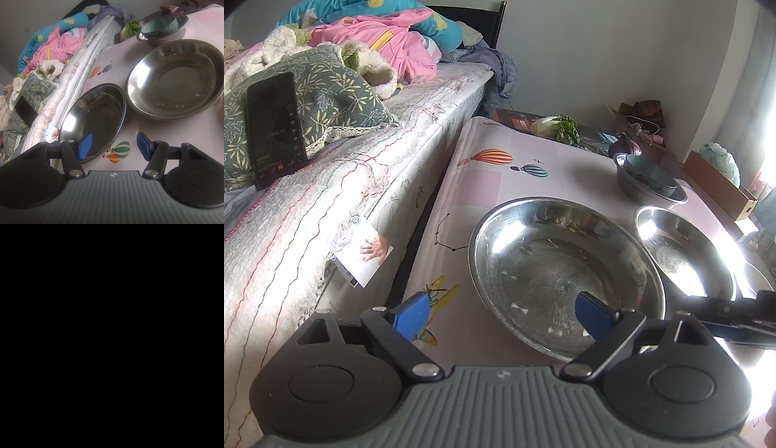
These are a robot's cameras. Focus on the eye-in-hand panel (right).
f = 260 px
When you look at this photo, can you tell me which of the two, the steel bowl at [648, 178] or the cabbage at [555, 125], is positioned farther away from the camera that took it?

The cabbage.

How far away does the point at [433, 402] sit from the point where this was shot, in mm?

Roughly 47mm.

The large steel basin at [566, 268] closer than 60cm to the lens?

Yes.

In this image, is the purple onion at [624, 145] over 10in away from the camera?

Yes.

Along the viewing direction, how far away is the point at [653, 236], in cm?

Roughly 33.7cm.

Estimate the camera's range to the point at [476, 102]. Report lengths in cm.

Roughly 120.0cm.

